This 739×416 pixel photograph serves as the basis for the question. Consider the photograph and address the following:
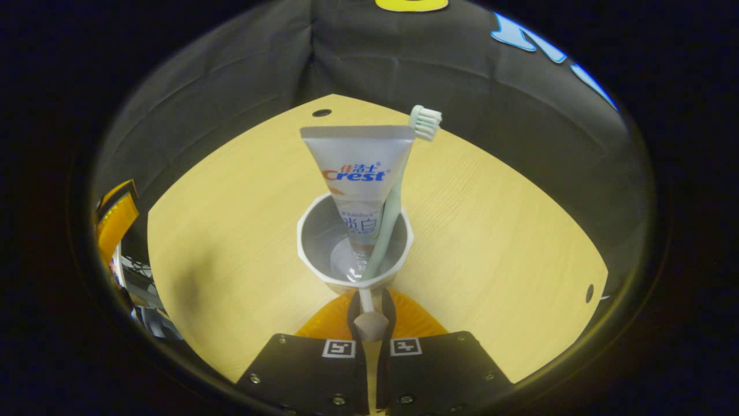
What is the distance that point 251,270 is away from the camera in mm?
244

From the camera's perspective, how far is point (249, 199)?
0.321m

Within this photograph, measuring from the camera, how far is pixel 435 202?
12.41 inches

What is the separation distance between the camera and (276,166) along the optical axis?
37.0 cm

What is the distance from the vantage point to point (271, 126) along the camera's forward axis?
0.480 m

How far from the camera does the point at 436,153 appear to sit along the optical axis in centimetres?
38.8

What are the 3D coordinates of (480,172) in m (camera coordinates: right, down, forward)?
(0.249, -0.104, 0.359)

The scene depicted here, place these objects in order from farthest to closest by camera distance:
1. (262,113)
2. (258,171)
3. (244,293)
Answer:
(262,113), (258,171), (244,293)

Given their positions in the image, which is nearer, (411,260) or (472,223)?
(411,260)

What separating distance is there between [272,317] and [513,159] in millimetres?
617

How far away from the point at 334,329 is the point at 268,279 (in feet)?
0.701

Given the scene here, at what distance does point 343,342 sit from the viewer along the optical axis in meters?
0.064

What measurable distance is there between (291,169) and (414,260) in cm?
31.4

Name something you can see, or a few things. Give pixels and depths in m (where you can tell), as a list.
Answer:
- cup (309, 255)
- handle (369, 324): 0.092 m
- toothpaste (358, 173)

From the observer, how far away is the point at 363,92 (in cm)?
53.8

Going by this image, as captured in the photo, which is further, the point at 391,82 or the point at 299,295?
the point at 391,82

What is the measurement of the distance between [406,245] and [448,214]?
0.709ft

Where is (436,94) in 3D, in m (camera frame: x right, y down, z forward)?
(0.179, -0.363, 0.380)
